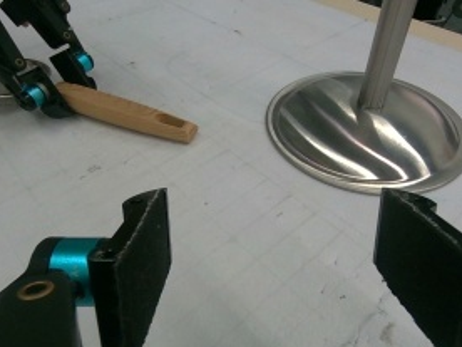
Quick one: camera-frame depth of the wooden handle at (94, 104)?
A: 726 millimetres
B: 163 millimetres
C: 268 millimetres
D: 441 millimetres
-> C
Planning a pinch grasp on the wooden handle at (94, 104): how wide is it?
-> 20 millimetres.
